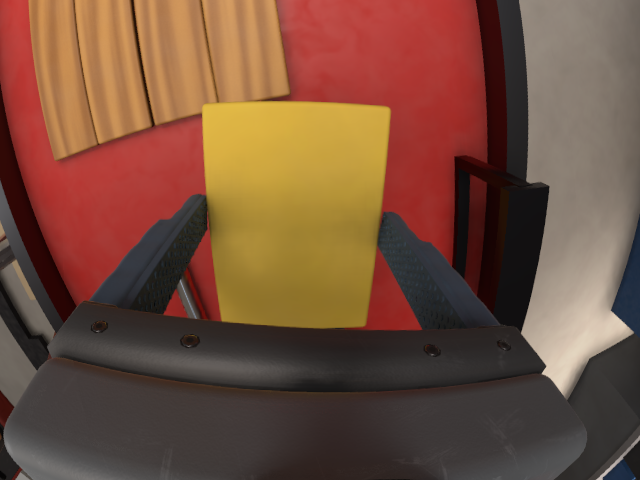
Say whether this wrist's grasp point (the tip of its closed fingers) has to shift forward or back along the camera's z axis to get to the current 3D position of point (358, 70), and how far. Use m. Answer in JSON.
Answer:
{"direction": "forward", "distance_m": 0.083}

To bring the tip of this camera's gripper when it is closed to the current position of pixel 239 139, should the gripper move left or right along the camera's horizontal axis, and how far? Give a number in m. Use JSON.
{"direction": "left", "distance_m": 0.030}

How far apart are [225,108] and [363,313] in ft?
0.553

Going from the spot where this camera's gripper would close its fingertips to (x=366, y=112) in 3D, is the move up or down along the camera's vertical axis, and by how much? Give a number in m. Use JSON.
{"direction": "up", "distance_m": 0.060}

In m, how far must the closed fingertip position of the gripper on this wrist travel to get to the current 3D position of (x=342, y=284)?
0.056

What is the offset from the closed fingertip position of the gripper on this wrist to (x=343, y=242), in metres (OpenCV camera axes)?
(0.031, 0.014, 0.003)

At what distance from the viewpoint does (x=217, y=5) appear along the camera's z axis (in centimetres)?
24.1

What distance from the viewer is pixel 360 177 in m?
0.193

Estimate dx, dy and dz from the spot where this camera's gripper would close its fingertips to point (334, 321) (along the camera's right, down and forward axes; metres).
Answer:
(0.027, 0.073, 0.031)

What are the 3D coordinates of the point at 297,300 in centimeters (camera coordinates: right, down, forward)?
(-1.6, 4.2, 22.7)

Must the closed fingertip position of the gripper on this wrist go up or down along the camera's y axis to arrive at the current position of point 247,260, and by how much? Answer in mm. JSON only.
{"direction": "down", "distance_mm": 26}

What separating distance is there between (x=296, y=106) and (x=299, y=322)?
149 mm

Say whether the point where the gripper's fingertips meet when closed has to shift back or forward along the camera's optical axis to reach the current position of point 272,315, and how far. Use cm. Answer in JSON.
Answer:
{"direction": "forward", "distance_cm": 2.3}

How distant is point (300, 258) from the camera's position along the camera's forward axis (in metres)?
0.213

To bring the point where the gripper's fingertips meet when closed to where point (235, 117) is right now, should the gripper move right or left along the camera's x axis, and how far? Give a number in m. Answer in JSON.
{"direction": "left", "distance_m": 0.031}

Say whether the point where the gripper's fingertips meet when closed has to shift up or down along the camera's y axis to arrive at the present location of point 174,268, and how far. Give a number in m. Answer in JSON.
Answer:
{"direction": "down", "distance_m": 0.025}

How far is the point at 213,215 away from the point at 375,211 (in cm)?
10.1

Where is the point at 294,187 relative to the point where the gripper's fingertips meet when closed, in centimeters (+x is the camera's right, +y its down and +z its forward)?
(0.1, -1.8, -1.5)

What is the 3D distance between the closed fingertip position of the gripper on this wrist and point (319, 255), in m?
0.028

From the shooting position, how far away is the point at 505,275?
25.6cm
